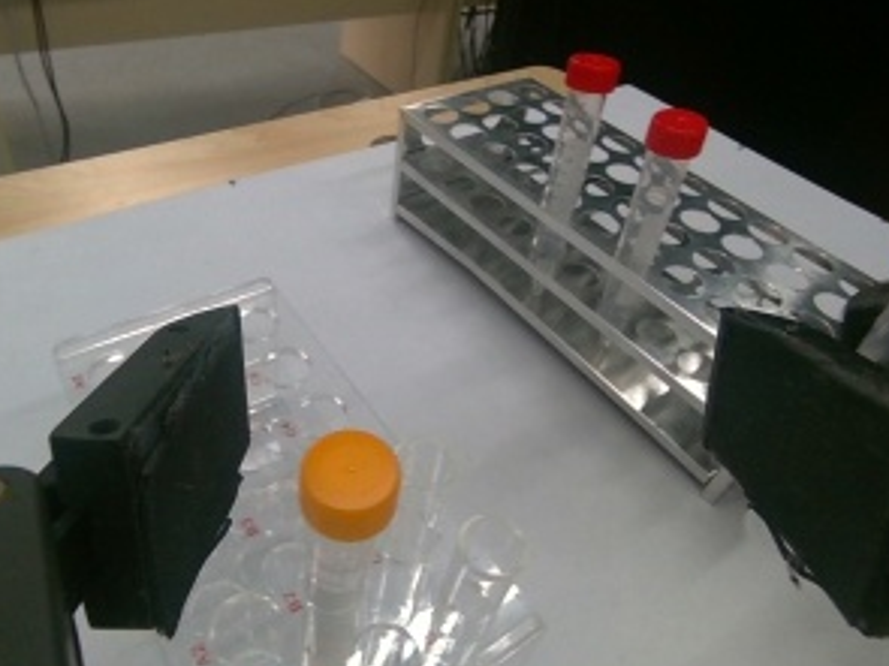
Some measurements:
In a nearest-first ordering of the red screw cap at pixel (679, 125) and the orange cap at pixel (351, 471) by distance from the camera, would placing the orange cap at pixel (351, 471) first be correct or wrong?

Correct.

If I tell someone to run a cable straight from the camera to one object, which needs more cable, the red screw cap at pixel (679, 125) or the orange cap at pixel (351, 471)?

The red screw cap.

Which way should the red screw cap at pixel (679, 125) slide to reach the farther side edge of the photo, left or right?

Left.

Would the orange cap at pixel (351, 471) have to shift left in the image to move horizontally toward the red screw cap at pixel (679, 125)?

No.

